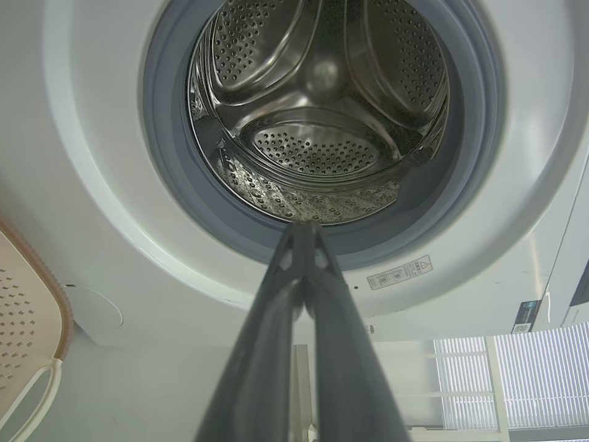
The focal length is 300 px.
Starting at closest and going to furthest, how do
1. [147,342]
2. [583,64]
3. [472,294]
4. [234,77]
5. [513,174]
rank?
[583,64] → [513,174] → [472,294] → [147,342] → [234,77]

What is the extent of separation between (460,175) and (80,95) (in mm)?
388

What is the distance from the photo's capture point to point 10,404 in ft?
1.086

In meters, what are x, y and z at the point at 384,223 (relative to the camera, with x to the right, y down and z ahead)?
(0.116, 0.004, 0.384)

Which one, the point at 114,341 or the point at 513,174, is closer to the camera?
the point at 513,174

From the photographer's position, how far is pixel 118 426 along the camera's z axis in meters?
0.607

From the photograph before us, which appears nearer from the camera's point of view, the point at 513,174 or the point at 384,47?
the point at 513,174

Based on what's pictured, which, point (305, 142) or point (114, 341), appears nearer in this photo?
point (114, 341)

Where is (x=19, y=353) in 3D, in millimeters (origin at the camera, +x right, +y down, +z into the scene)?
(-338, 163, 376)

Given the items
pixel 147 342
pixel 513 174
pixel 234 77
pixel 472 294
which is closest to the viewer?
pixel 513 174

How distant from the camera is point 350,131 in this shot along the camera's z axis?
674mm

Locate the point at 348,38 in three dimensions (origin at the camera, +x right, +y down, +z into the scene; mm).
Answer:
(101, -346, 556)

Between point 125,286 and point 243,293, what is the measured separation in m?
0.166

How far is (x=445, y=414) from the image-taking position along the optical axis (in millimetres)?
2316

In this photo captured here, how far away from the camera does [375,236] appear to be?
378mm

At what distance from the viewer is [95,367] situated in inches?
22.74

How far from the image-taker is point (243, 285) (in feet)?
1.416

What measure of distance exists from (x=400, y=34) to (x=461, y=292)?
464mm

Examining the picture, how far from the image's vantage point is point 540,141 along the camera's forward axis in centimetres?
26.3

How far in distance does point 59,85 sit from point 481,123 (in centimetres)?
39.6

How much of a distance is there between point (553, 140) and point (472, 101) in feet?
0.281

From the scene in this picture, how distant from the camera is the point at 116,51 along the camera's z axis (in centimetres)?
27.4

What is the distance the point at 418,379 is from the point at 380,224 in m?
2.557
